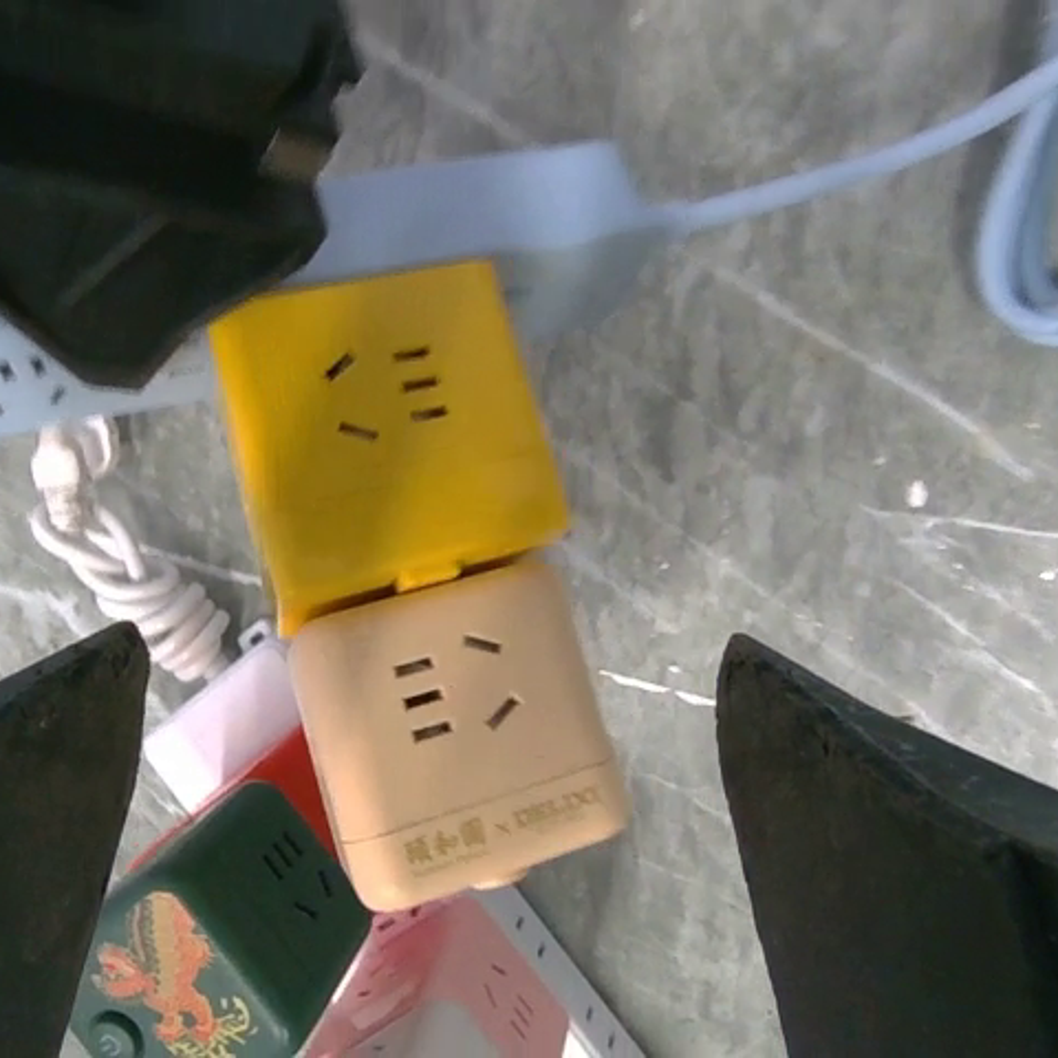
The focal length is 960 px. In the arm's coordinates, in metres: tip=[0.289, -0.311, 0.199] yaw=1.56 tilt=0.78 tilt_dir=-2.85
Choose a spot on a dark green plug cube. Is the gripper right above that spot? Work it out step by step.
Dark green plug cube: pixel (236, 920)
Where the gripper would land: (491, 601)
Gap right in the image ≈ -0.066 m
Gap up in the image ≈ -0.086 m
Image right, in the arm's axes = (cos(yaw), sin(yaw)) = (cos(1.56), sin(1.56)) = (0.011, 1.000)
Image up, in the arm's axes = (-sin(yaw), cos(yaw)) = (-1.000, 0.011)
Move = gap right × image right + gap up × image up = -0.066 × (0.011, 1.000) + (-0.086) × (-1.000, 0.011) = (0.085, -0.067) m
Goal = tip + move = (0.289, -0.311) + (0.085, -0.067) = (0.374, -0.378) m
Distance to move = √(0.085² + (-0.067)²) = 0.108 m
Lined up (within 0.02 m)? 0.108 ≥ 0.02, so no
